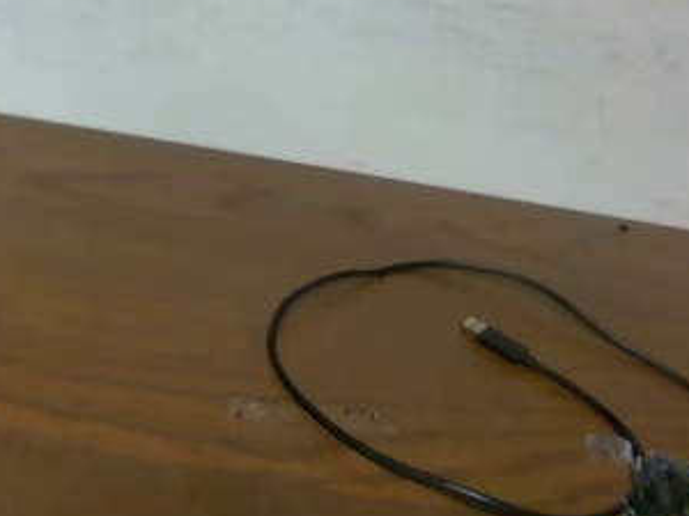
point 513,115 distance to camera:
59.9 cm
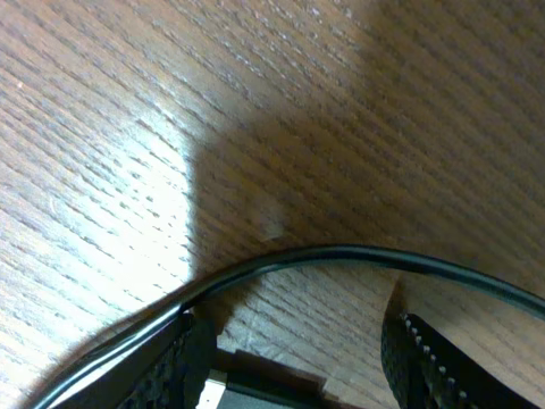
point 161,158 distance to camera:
8.5 cm
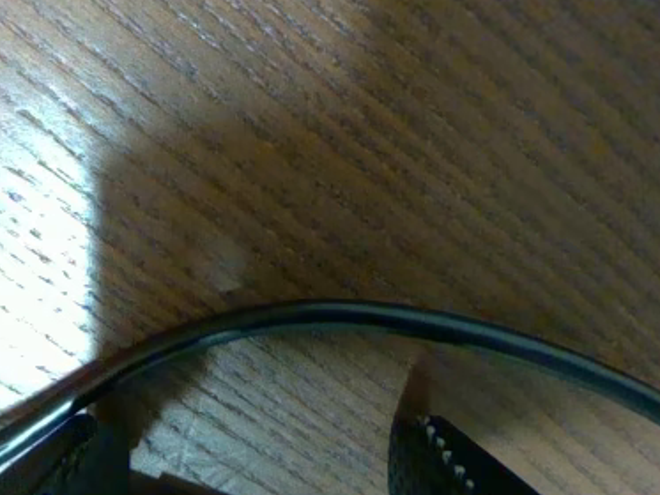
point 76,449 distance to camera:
7.6 cm
